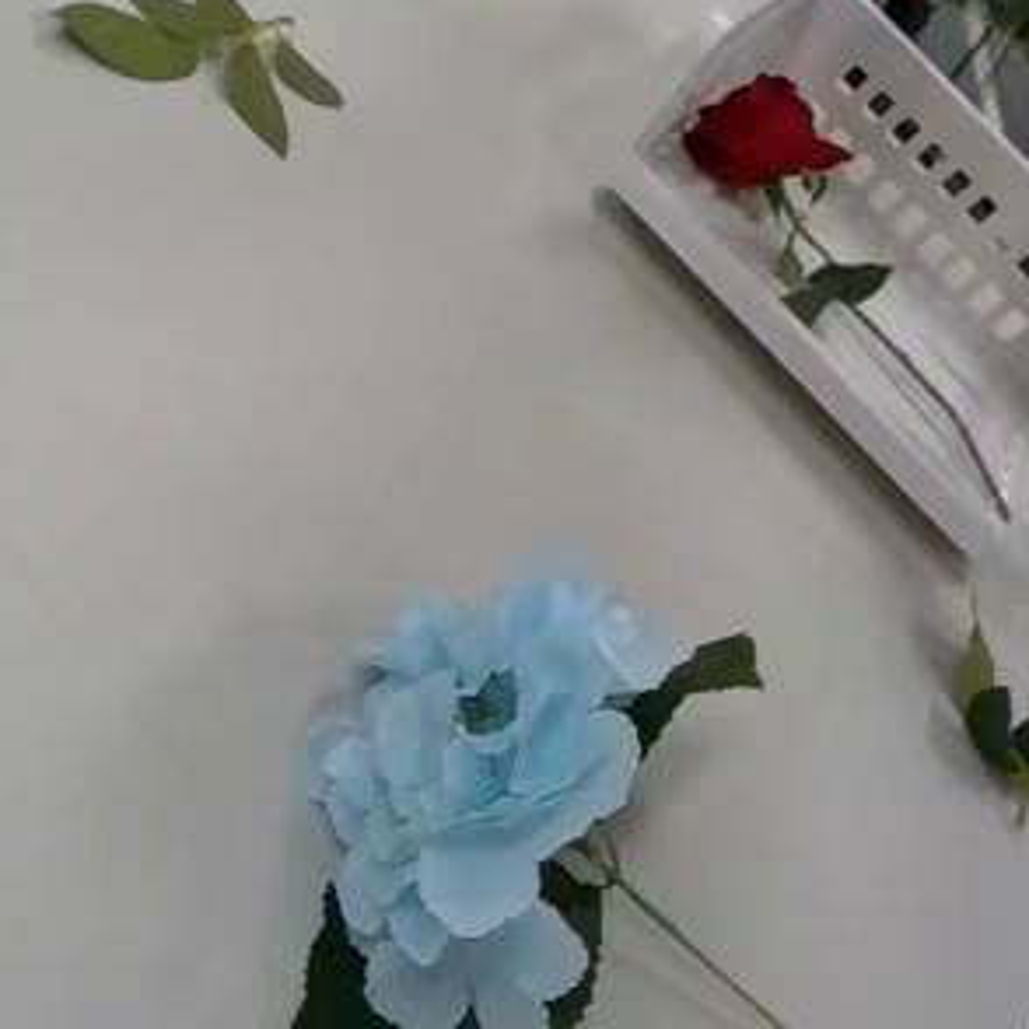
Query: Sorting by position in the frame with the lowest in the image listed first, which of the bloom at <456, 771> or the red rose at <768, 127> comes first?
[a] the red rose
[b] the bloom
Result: b
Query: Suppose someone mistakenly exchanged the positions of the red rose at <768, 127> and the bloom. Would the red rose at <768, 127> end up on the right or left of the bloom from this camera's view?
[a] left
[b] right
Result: a
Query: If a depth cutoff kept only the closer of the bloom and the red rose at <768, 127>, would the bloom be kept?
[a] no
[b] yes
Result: b
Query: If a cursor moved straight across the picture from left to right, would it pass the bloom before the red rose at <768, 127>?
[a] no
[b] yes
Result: b
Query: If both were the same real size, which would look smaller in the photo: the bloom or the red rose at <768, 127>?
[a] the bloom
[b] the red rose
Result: b
